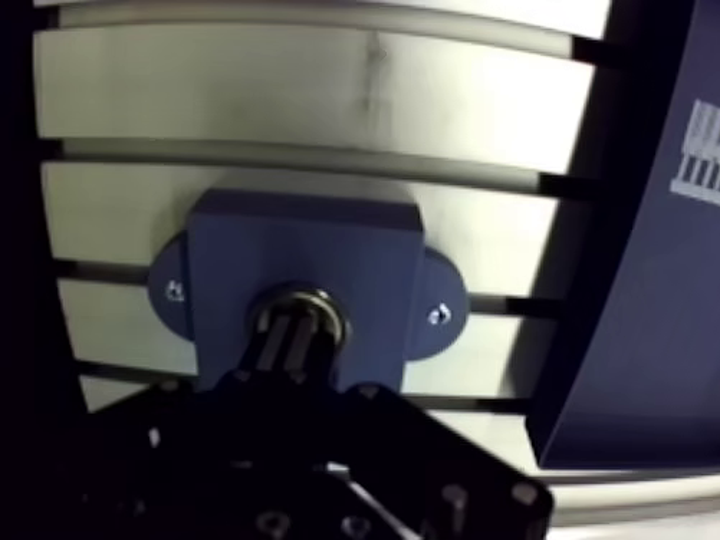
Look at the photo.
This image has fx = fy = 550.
What depth would a depth sensor at the camera report for the dark blue tray? [cm] 19.5 centimetres.
